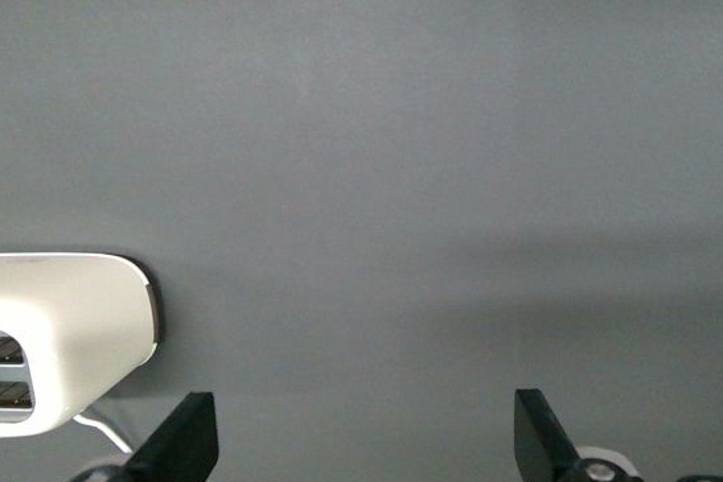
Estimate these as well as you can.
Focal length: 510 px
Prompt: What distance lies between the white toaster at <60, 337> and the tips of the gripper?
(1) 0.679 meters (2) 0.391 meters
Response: 2

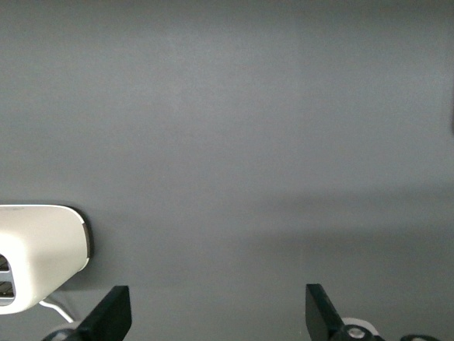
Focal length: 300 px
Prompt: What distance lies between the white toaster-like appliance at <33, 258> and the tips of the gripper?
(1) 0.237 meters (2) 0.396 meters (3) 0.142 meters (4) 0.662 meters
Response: 2

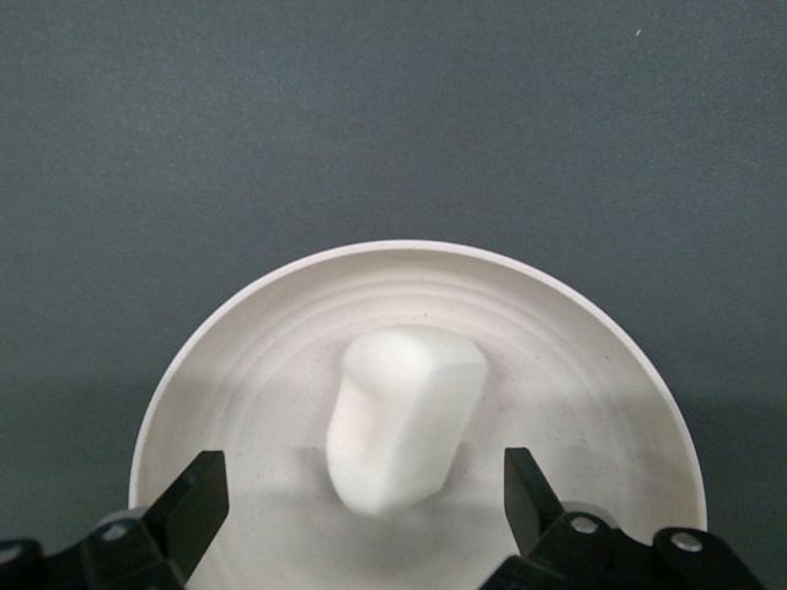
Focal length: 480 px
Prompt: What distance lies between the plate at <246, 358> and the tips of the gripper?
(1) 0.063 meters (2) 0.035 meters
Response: 1

